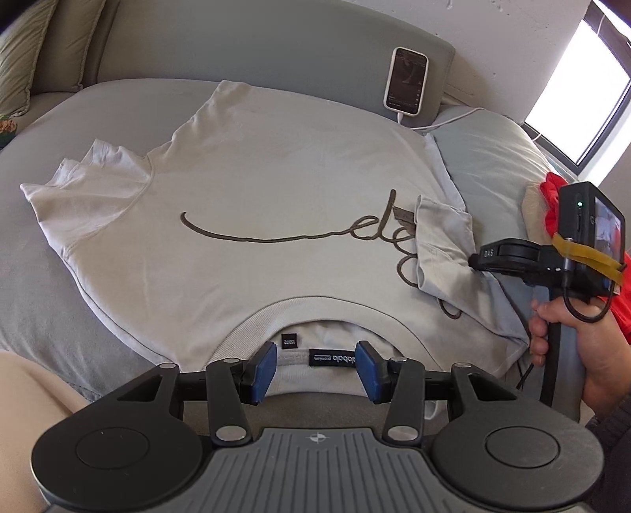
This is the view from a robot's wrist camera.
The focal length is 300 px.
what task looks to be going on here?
folding a T-shirt
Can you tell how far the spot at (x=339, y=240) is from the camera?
About 10.1 in.
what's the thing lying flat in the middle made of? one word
fabric
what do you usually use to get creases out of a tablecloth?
an iron
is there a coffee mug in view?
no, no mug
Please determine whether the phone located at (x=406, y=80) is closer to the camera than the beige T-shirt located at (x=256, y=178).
no
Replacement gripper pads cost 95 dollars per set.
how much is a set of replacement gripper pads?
A set costs 95 dollars.
